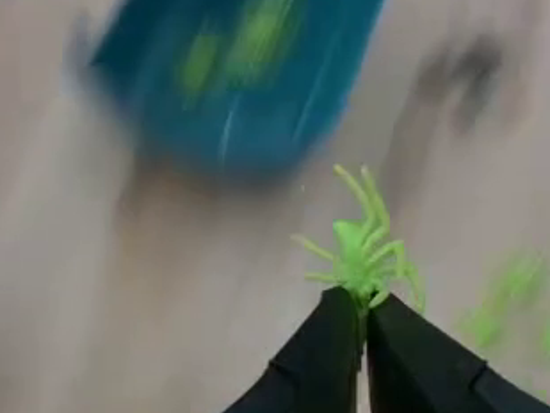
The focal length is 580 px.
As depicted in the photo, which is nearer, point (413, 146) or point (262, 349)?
point (262, 349)

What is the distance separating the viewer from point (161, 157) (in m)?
0.261

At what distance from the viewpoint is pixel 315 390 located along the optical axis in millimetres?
67

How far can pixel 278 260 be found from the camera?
0.825 feet

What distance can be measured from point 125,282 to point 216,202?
0.168 ft

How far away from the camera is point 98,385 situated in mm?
227

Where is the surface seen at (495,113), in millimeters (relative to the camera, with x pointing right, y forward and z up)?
(113, 289, 48)

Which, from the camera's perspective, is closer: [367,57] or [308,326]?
[308,326]

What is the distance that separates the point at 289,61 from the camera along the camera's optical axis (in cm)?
28.1

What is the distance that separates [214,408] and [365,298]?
0.489 ft

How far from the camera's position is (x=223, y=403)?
23.0cm

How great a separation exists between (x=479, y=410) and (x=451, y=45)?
27.0 cm

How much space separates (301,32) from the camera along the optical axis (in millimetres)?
287

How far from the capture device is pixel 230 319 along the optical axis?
0.241 metres

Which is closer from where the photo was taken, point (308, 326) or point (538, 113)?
point (308, 326)

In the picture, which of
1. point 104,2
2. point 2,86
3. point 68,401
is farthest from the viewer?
point 104,2

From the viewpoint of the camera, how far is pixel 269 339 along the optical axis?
0.787ft

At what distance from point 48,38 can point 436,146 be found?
19.1 cm

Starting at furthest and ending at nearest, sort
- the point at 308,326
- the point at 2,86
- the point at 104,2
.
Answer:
the point at 104,2, the point at 2,86, the point at 308,326

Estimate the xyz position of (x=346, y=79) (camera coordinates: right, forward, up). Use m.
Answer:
(0.028, 0.226, 0.050)

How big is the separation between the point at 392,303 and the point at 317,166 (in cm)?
17.3

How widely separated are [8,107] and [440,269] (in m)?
0.206

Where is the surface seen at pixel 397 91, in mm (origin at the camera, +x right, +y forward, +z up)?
(62, 287, 57)
